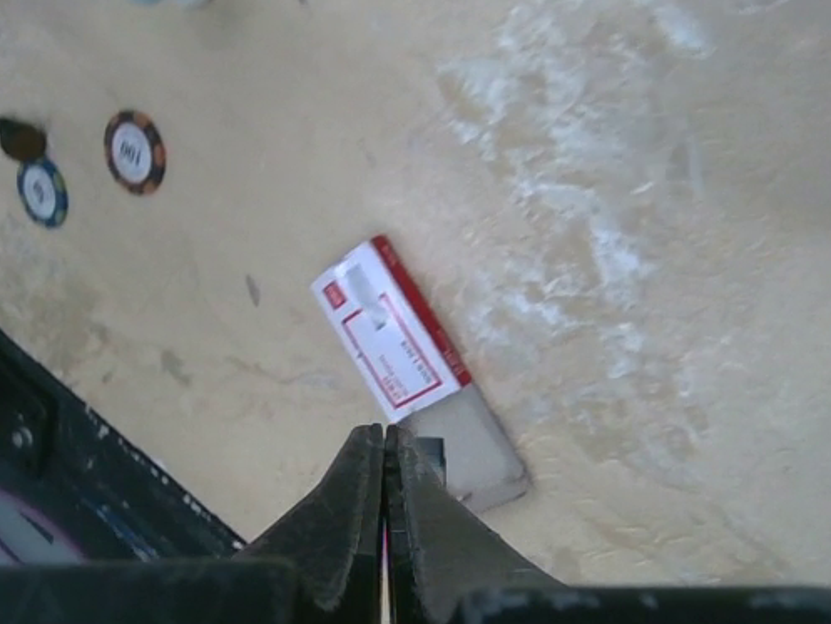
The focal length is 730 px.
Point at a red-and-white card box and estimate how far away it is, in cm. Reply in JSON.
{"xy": [380, 315], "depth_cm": 28.8}
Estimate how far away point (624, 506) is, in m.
0.27
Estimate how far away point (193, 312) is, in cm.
36.4
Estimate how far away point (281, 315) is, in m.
0.33
